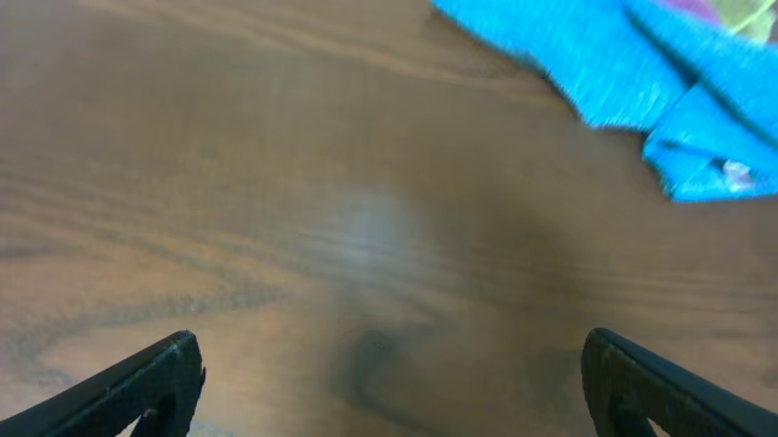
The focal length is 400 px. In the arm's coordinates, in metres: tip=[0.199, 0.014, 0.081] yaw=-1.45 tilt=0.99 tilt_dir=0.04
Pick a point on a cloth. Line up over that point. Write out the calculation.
Cloth: pixel (654, 73)
Going straight down, the gripper lands at: (357, 407)
Offset right in the image ≈ 0.195 m
Offset up in the image ≈ 0.210 m
Image right, in the arm's axes = (cos(yaw), sin(yaw)) = (cos(-1.45), sin(-1.45)) = (0.121, -0.993)
Image up, in the arm's axes = (-sin(yaw), cos(yaw)) = (0.993, 0.121)
Move = offset right × image right + offset up × image up = 0.195 × (0.121, -0.993) + 0.210 × (0.993, 0.121) = (0.232, -0.168) m
Goal = tip + move = (0.199, 0.014) + (0.232, -0.168) = (0.431, -0.154) m
Length of the move = √(0.232² + (-0.168)²) = 0.286 m
Already lined up (within 0.02 m)? 0.286 ≥ 0.02, so no
